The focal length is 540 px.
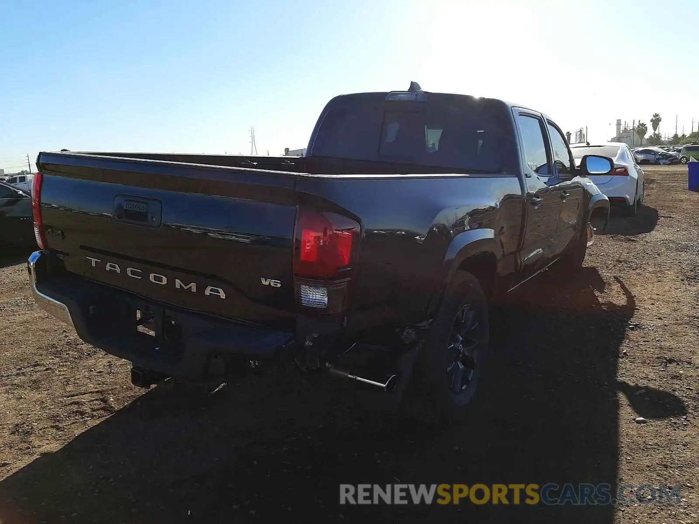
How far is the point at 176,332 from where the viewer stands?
261 cm

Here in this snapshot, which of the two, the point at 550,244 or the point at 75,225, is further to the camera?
the point at 550,244

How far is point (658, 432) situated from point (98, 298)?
3.24m

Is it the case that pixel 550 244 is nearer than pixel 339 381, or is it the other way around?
pixel 339 381

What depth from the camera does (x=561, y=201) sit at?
4.90 m

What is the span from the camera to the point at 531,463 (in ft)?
9.52

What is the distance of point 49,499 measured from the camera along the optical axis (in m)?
2.55

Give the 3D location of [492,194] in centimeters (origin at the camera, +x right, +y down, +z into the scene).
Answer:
(90, -42, 340)

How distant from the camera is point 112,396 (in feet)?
11.7

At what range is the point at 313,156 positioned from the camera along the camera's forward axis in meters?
4.59

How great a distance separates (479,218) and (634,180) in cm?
940

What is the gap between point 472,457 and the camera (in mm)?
2959

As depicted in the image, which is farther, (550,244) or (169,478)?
(550,244)

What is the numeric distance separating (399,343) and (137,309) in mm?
1315

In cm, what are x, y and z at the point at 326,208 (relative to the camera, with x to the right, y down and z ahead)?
(-9, -22, 219)

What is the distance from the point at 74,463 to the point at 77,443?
0.21 m

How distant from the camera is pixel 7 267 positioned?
7.54 metres

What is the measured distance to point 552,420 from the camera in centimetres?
334

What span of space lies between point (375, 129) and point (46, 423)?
3.08m

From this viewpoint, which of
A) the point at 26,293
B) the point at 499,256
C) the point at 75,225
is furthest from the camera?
the point at 26,293

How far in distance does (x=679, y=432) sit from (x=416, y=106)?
9.22 ft

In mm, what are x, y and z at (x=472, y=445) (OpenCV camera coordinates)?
(698, 1039, 3072)

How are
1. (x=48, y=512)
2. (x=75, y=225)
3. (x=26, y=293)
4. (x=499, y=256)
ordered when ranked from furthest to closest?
1. (x=26, y=293)
2. (x=499, y=256)
3. (x=75, y=225)
4. (x=48, y=512)
